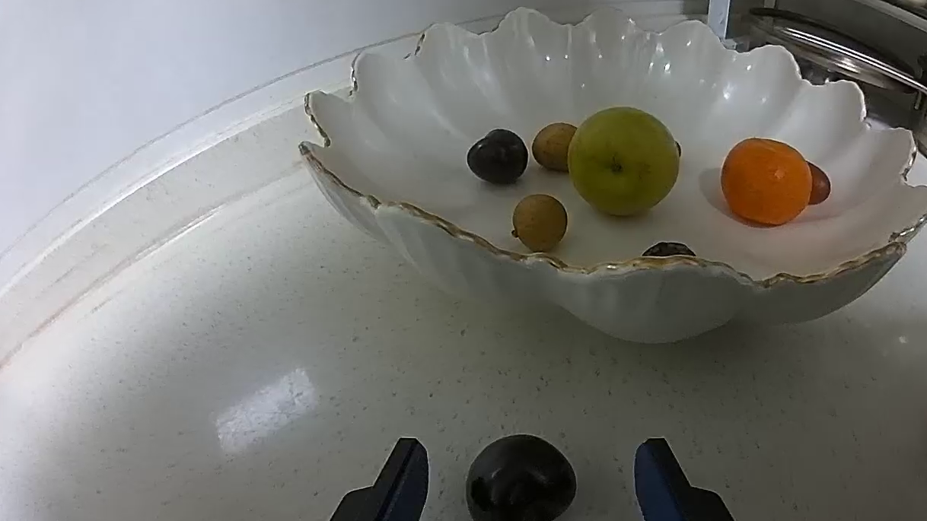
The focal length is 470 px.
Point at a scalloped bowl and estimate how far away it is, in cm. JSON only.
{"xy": [826, 284], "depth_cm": 10.3}
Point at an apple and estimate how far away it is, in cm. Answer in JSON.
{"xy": [622, 160], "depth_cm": 17.8}
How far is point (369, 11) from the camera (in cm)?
25.0
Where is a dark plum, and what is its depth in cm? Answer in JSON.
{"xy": [521, 487], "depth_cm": 11.3}
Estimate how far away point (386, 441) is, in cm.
14.5
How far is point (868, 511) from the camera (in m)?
0.116
